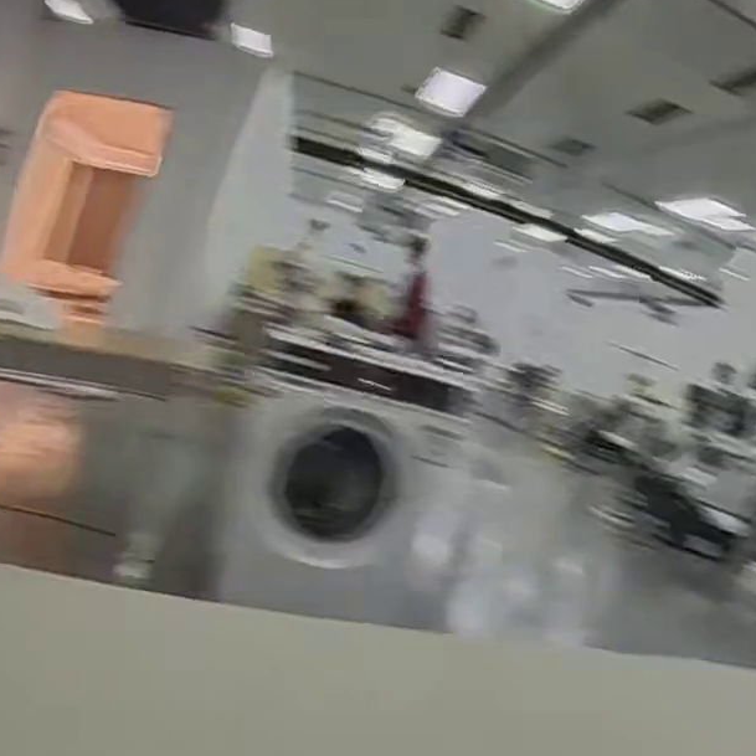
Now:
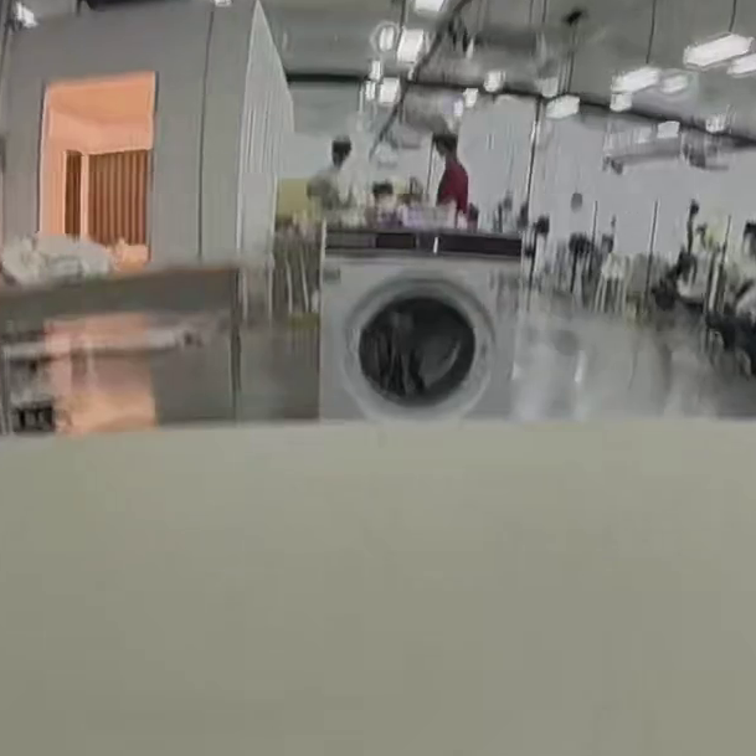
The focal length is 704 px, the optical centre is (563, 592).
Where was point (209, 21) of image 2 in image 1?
[232, 69]
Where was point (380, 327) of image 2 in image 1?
[305, 449]
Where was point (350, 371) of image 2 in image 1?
[265, 491]
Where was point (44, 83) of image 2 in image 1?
[56, 88]
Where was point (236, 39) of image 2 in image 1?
[245, 94]
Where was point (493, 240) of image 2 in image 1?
[433, 384]
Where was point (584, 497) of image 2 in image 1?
out of view
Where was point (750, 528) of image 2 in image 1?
out of view
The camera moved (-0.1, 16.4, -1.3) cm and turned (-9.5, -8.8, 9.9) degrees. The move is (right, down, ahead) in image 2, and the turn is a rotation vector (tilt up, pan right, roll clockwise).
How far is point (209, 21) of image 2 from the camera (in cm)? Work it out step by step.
In image 1: (232, 69)
Lens distortion: too large to triangulate
Depth: about 439.1 cm
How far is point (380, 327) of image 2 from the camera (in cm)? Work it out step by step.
In image 1: (305, 449)
Lens distortion: too large to triangulate
Depth: about 194.4 cm
